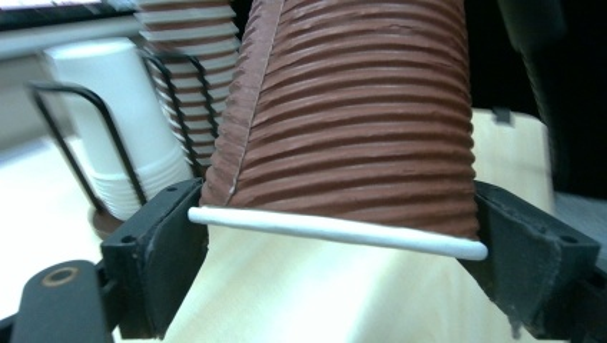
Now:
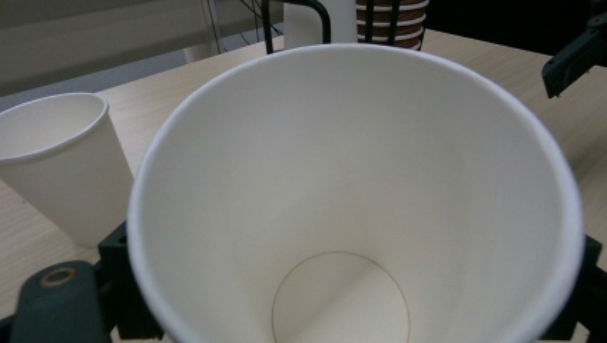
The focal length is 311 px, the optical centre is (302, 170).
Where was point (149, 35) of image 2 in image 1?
out of view
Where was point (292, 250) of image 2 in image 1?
out of view
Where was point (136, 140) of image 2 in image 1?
out of view
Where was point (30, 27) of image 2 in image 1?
out of view
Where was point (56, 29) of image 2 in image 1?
out of view
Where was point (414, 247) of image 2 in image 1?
out of view
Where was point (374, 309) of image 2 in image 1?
out of view
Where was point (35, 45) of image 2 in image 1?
out of view
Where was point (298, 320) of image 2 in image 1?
out of view
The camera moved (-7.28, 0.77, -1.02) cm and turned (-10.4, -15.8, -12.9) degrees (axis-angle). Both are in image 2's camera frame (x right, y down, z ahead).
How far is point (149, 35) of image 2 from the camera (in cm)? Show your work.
Match in image 1: out of view, so can't triangulate
Depth by eye ≈ 141.5 cm
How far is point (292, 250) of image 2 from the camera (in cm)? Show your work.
Match in image 1: out of view, so can't triangulate
Depth by eye ≈ 13.9 cm
